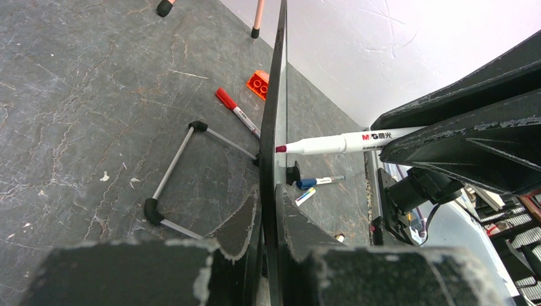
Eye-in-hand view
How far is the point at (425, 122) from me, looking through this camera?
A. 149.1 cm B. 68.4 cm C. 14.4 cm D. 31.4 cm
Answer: C. 14.4 cm
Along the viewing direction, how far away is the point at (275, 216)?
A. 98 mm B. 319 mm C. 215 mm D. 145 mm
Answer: A. 98 mm
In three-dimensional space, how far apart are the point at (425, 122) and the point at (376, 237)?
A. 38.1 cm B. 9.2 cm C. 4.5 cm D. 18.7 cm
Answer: A. 38.1 cm
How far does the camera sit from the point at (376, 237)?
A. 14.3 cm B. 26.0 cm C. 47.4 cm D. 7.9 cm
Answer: C. 47.4 cm
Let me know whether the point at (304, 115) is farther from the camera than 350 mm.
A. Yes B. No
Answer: A. Yes
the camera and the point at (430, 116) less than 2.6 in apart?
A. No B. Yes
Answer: A. No
